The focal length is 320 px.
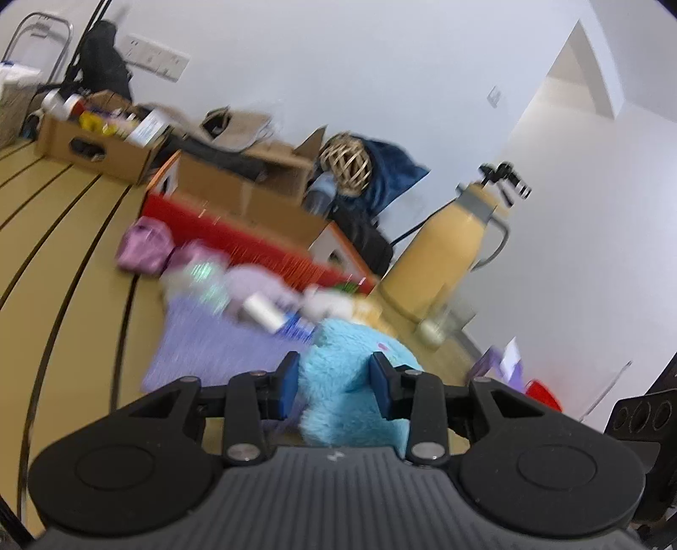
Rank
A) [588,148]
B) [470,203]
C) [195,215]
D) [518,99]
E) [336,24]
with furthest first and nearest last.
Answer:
[588,148] > [518,99] > [336,24] > [470,203] > [195,215]

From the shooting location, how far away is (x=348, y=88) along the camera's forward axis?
101.0 centimetres

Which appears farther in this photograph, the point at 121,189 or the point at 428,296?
the point at 428,296

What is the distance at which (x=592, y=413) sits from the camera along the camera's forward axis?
1471 mm

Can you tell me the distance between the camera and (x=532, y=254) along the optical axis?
81.76 inches

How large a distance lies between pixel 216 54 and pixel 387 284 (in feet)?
2.980

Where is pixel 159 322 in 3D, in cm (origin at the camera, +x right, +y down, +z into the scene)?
(-16.1, 3.6, 25.4)

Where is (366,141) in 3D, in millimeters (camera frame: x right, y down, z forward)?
(103, -500, 1039)

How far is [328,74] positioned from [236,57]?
1.093ft

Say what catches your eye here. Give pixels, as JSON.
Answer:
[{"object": "slatted wooden table", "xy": [64, 262]}]

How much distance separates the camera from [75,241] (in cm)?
25.2

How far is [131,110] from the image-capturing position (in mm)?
555

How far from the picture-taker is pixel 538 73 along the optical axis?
1190mm

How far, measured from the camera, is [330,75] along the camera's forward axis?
0.958 meters

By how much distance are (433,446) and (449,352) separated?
617 millimetres

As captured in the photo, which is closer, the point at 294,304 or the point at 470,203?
the point at 294,304

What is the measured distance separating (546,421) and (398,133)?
51.85 inches

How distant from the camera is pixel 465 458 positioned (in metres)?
0.055
